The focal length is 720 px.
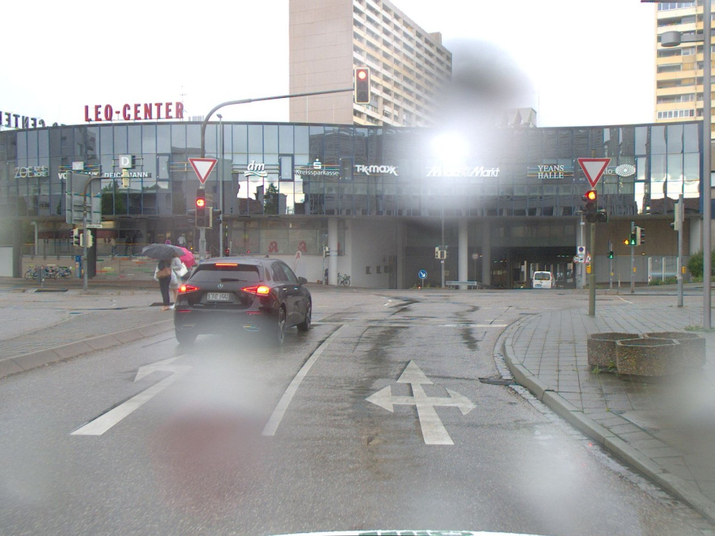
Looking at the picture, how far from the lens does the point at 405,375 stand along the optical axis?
9.33m

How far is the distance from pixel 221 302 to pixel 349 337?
294cm

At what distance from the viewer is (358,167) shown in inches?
2276

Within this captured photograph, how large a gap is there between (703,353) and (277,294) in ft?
21.2

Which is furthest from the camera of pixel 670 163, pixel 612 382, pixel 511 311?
pixel 670 163

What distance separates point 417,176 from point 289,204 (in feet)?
35.3

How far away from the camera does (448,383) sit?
894cm

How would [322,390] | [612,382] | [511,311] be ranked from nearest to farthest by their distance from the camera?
1. [322,390]
2. [612,382]
3. [511,311]

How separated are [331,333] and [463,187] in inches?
1846

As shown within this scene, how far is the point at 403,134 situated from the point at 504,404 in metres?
52.6

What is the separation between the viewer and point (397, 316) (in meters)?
18.0

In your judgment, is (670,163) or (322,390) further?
(670,163)

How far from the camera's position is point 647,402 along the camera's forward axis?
776 centimetres

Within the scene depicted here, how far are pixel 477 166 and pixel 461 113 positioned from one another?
28.4 ft

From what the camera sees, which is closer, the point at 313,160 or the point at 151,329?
the point at 151,329

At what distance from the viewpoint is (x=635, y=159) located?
57.2 meters

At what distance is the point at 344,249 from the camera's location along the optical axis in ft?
208

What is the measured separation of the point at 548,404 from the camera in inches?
310

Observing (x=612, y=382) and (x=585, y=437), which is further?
(x=612, y=382)

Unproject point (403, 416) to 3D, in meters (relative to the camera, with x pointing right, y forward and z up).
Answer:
(0.46, 7.20, -1.41)

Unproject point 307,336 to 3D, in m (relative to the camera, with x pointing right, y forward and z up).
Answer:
(-0.95, 13.71, -1.24)

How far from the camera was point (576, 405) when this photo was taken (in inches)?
298

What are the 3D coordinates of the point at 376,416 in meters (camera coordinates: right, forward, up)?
(0.19, 7.27, -1.42)
